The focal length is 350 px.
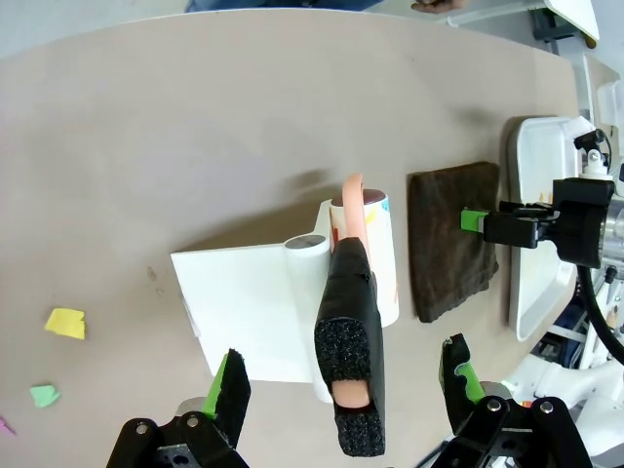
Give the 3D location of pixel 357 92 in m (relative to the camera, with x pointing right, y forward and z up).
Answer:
(0.039, 0.287, 0.127)

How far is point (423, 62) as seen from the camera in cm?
32.4

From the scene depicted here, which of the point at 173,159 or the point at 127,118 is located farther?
the point at 173,159

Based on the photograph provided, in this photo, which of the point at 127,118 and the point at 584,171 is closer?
the point at 127,118

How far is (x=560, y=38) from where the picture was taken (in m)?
2.29

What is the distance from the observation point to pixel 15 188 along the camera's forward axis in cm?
16.3

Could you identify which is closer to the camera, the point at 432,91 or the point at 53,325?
the point at 53,325

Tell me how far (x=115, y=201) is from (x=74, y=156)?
1.60 inches

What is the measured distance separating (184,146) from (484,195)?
0.35 m

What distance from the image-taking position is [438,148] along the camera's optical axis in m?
0.35

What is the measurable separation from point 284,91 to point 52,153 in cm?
17.1

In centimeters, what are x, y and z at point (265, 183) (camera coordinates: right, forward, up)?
(-3.4, 25.6, 4.1)

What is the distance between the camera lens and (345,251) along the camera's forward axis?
182mm

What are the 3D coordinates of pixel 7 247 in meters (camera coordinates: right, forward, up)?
(-0.193, 0.165, -0.005)

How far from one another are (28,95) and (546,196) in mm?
708

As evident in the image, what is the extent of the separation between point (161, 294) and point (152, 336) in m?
0.03

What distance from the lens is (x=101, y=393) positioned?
211 mm

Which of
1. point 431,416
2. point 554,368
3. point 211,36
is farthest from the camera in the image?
point 554,368

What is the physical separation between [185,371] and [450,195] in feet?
1.02

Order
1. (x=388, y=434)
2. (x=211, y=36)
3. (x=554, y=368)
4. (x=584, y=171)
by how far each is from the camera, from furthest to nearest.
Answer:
(x=554, y=368), (x=388, y=434), (x=584, y=171), (x=211, y=36)

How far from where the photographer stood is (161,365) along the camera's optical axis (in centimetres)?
23.4

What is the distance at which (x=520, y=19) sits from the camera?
6.988ft

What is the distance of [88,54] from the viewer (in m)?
0.17
